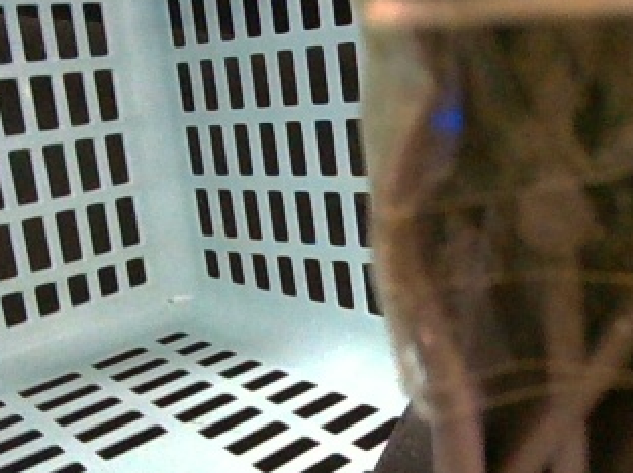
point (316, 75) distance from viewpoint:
31.2 cm
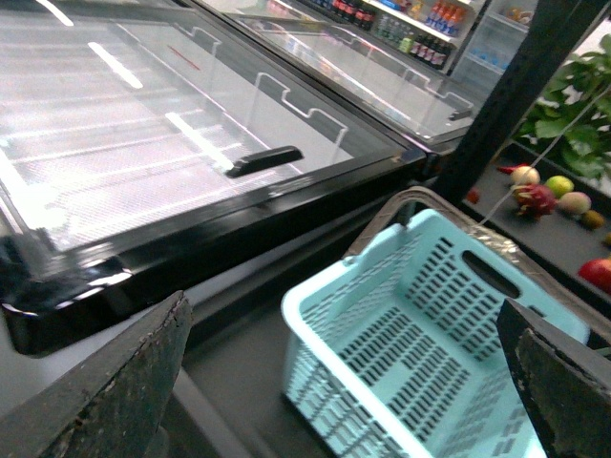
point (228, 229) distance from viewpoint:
52.4 cm
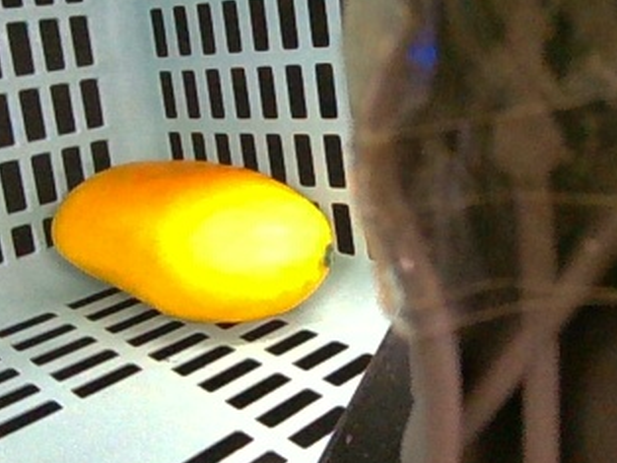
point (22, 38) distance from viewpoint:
32.8 cm
